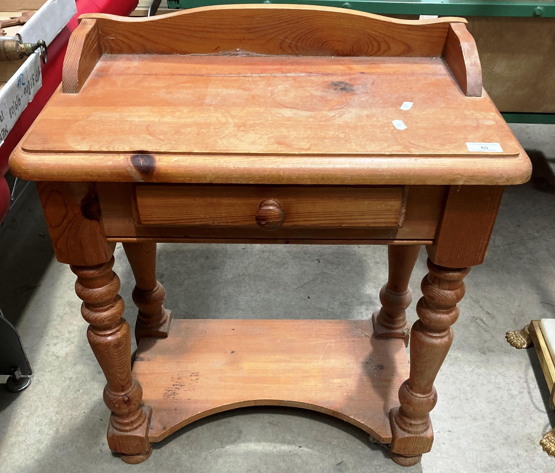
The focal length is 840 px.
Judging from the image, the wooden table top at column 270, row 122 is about 0.73 m long.
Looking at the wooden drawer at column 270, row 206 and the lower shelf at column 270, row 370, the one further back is the lower shelf.
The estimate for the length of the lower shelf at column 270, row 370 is 0.58 m.
